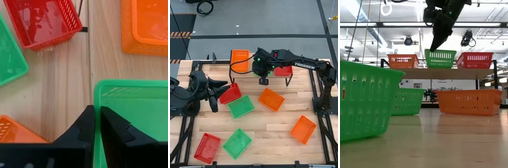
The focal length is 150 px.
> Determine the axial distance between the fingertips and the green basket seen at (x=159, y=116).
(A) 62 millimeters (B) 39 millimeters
A
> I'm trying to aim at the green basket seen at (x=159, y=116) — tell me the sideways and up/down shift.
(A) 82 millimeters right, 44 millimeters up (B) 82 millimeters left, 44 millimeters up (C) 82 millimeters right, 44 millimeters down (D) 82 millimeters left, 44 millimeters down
C
